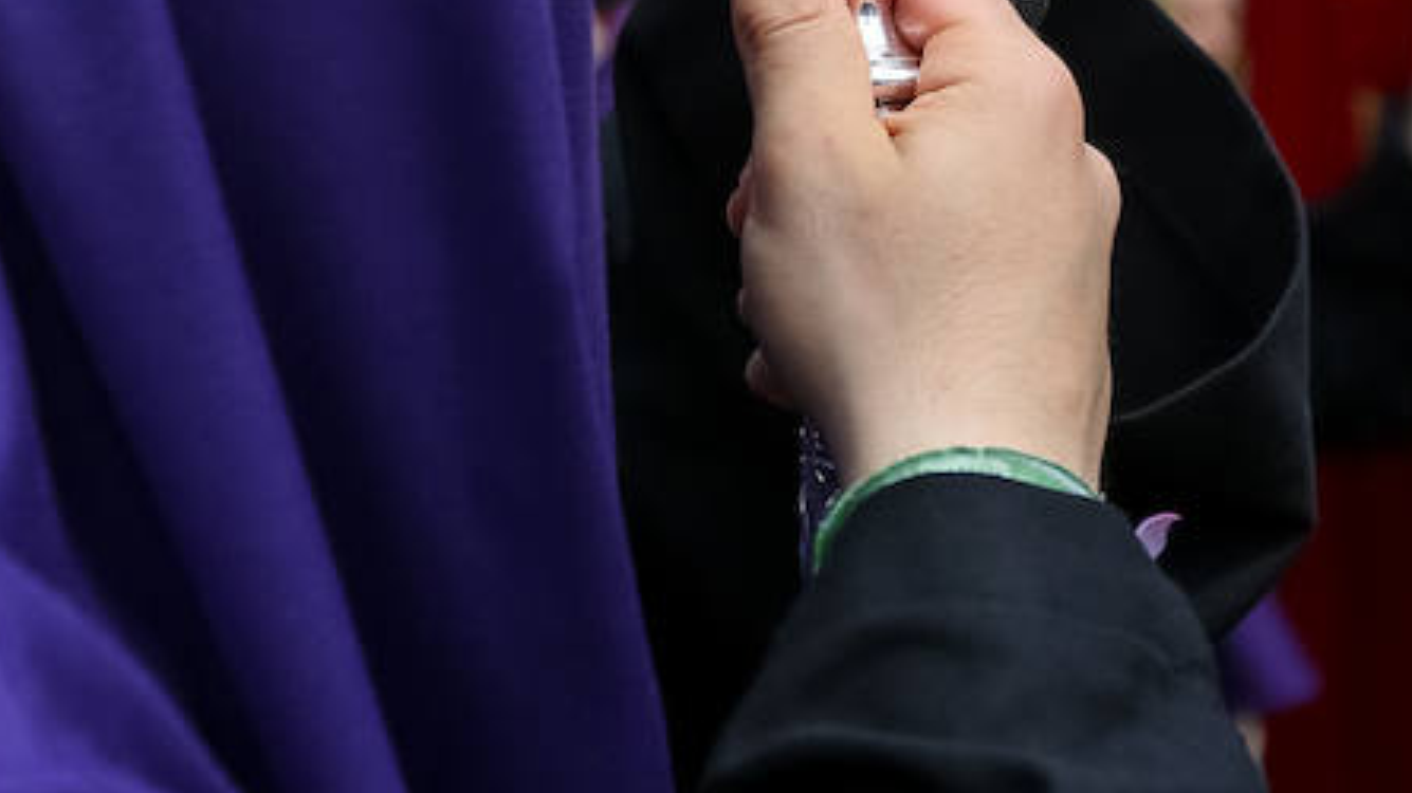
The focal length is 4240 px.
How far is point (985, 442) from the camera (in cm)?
77.0
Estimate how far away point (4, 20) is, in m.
0.750
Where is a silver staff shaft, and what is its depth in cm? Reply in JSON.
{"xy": [870, 7], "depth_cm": 84.4}
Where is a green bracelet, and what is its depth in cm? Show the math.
Location: (947, 464)
Edge pixels: (820, 521), (1064, 464)
Size in the image = √((1064 - 820)² + (521 - 464)²) = 251 px
Real size ≈ 4.5 cm
Depth = focal length × real size / size in the image = 4240 × 4.5 / 251 = 76.0 cm
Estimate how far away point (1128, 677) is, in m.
0.747
